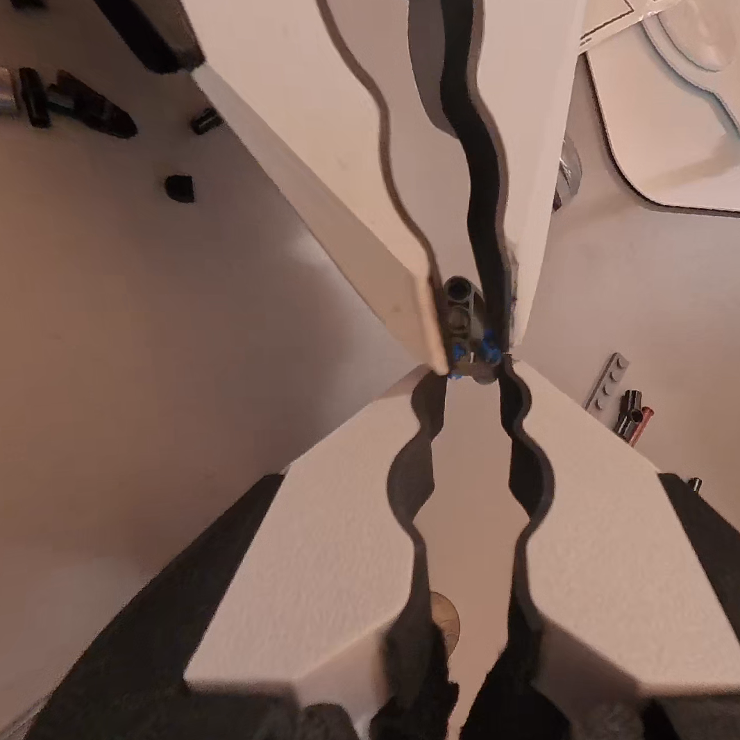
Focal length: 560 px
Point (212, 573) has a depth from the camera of 7.9 cm.
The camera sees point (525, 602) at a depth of 6.9 cm.
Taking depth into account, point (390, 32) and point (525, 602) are 25.0 cm apart.
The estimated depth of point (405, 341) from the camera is 11.6 cm.
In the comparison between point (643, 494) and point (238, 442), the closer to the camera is point (643, 494).
